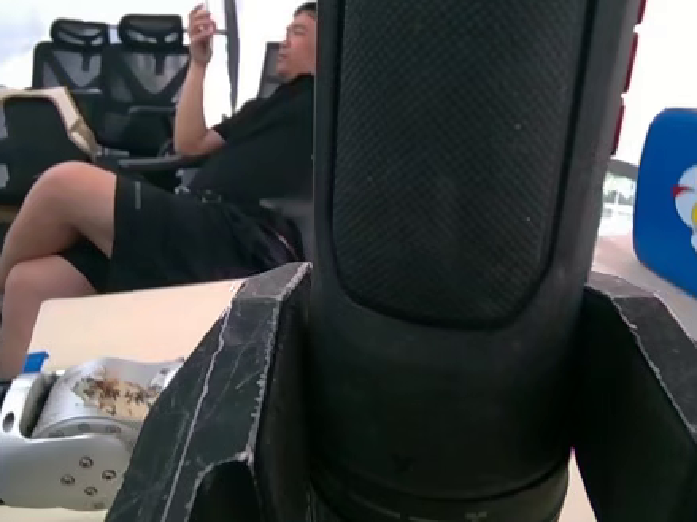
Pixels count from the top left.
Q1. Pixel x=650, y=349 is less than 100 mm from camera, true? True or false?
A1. true

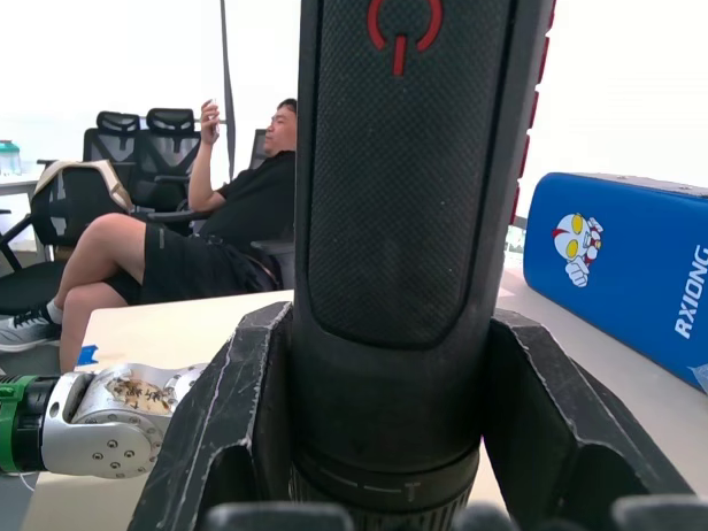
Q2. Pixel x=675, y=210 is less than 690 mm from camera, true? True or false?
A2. true

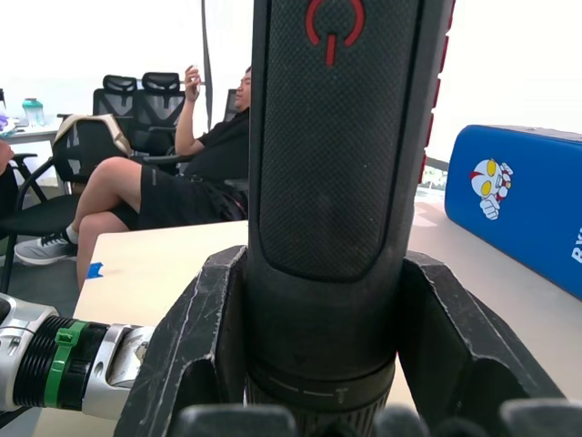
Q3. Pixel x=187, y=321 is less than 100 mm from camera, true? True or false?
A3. true

